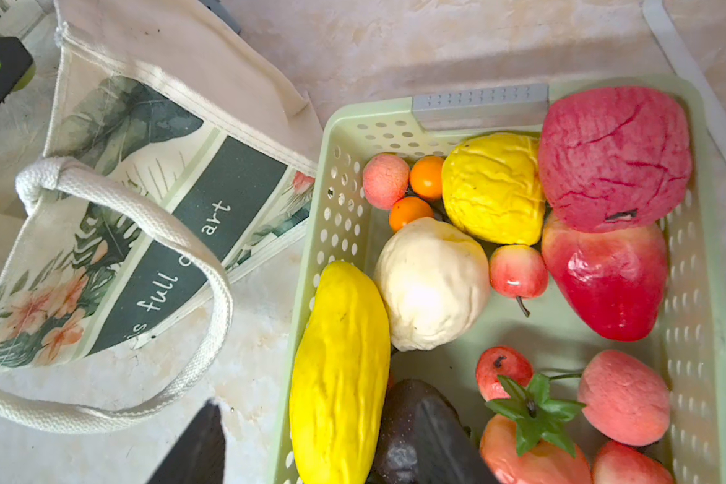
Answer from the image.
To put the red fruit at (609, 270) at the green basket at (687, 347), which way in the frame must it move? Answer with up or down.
down
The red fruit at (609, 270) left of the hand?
no
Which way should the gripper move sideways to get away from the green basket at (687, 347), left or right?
left
